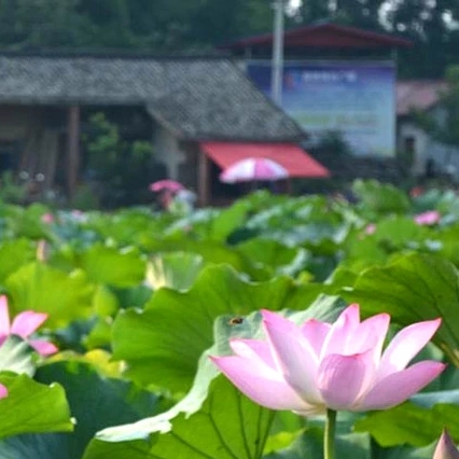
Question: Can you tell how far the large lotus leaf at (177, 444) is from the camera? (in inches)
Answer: I'd estimate 102.0 in.

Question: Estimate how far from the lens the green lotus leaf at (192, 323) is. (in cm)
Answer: Its depth is about 278.9 cm.

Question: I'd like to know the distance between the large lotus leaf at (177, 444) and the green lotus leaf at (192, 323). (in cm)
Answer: It's about 23.7 cm.

